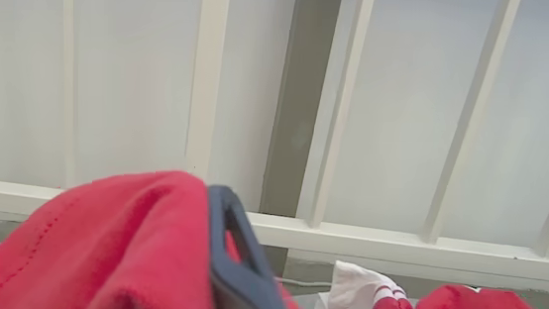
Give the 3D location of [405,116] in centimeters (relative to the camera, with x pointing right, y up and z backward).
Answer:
(25.6, 7.6, -103.0)

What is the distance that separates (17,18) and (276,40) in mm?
514

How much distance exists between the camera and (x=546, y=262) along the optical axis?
85.7cm

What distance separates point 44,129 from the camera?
0.969 metres

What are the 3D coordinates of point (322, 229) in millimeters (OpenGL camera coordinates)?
(76, -123, -817)

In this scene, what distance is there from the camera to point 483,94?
2.502ft

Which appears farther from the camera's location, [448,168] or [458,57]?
[458,57]

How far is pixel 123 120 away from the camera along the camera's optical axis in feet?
3.213

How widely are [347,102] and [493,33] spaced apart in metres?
0.219

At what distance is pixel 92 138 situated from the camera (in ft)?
3.225

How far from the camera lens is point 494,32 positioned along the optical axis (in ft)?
2.433

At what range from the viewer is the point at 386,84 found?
39.46 inches

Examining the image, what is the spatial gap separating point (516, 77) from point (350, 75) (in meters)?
0.446

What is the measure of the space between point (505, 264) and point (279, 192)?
0.401 metres

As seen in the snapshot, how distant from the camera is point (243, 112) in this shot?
3.332ft

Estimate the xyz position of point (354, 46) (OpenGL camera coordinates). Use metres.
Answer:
(0.110, 0.154, -0.724)

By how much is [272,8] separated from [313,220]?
0.416m

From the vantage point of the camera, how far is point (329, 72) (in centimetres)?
93.9

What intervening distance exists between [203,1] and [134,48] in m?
0.312
